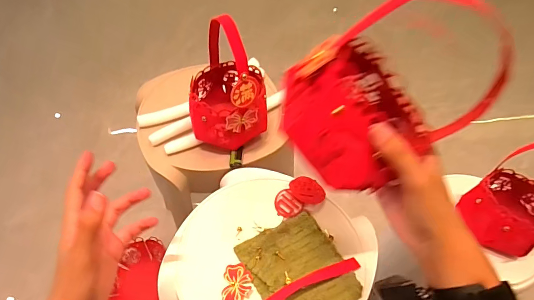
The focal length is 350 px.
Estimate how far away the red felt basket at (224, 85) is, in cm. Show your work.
Edge pixels: (221, 14), (230, 151)
True size ~ 19.3 cm
Size in the image = sqrt((230 - 221)**2 + (151 - 14)**2) = 137 px
Distance from the camera = focal length * true size / size in the image = 350 * 19.3 / 137 = 49.3 cm
